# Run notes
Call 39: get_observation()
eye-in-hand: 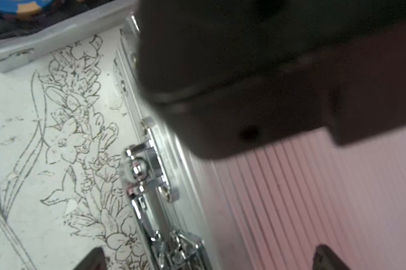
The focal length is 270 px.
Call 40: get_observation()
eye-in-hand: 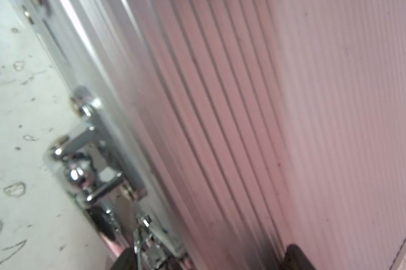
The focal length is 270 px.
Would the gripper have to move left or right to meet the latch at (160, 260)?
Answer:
Pretty sure it's left.
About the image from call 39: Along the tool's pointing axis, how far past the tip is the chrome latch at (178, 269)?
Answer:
About 0.9 centimeters along the axis.
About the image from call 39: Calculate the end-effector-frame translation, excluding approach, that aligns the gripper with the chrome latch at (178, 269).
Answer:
Slide 1.4 centimeters left and 1.6 centimeters down.
